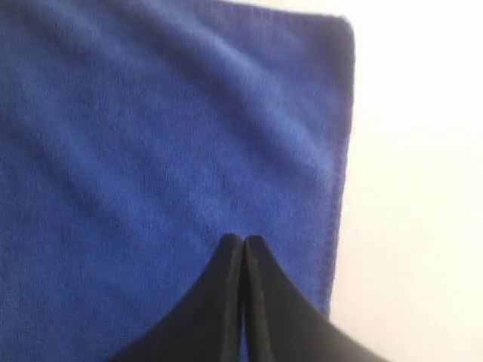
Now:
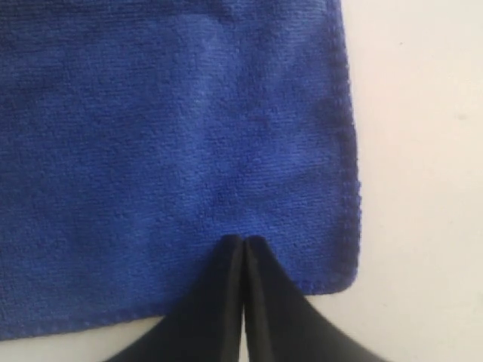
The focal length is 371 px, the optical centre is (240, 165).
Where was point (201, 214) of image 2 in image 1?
out of view
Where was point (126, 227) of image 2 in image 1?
out of view
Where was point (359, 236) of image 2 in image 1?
out of view
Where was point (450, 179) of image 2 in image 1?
out of view
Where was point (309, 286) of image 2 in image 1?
out of view
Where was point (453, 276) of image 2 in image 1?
out of view
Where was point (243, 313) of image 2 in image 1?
on the gripper
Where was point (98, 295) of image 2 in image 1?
out of view
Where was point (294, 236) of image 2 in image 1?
out of view
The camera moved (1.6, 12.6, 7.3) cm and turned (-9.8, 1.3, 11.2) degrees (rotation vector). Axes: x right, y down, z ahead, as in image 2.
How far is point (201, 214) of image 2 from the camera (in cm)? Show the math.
Same point in image 1: out of view, so can't triangulate
Depth ≈ 12.2 cm
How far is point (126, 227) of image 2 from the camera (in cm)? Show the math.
Same point in image 1: out of view, so can't triangulate
Depth ≈ 12.0 cm
